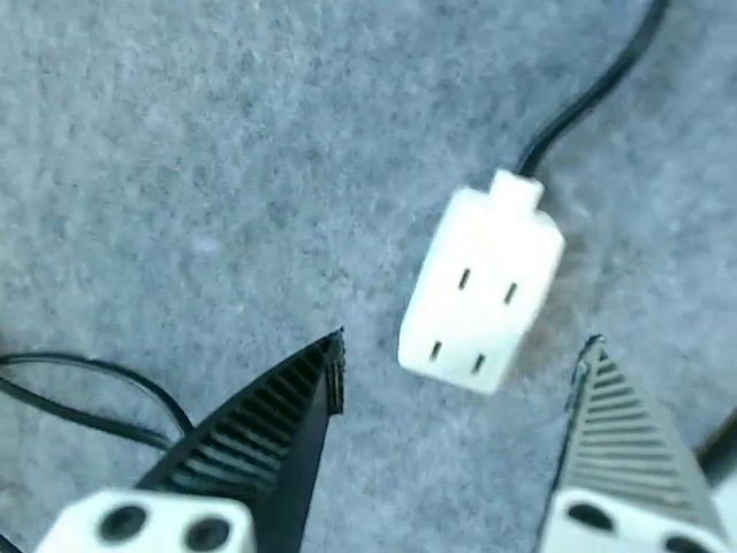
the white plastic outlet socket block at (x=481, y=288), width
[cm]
Something like 3.1cm.

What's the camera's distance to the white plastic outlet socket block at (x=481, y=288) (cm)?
Looks like 12.7cm.

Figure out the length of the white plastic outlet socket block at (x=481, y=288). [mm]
My estimate is 55mm.

